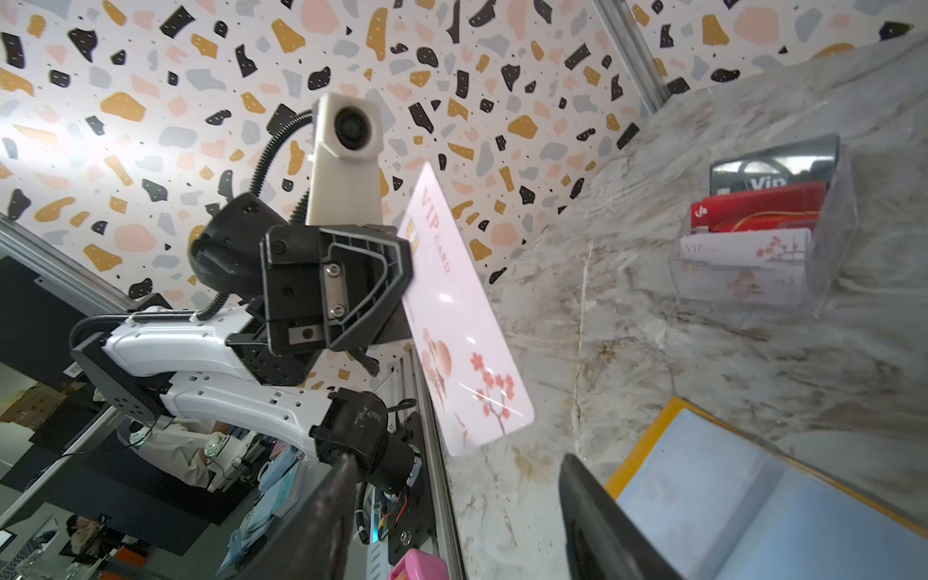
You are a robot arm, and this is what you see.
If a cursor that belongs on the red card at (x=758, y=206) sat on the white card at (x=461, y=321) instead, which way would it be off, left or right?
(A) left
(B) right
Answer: A
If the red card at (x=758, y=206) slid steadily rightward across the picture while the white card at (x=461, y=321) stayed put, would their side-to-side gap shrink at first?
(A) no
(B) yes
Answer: A
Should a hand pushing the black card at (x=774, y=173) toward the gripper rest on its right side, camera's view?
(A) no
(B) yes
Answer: B
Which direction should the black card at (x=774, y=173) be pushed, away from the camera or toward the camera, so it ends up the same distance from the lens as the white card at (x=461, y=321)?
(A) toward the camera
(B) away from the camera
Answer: A
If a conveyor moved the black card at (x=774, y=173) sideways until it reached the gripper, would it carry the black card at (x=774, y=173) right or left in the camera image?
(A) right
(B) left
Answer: B
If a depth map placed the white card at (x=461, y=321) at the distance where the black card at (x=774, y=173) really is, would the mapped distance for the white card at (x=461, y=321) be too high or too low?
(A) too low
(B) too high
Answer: B
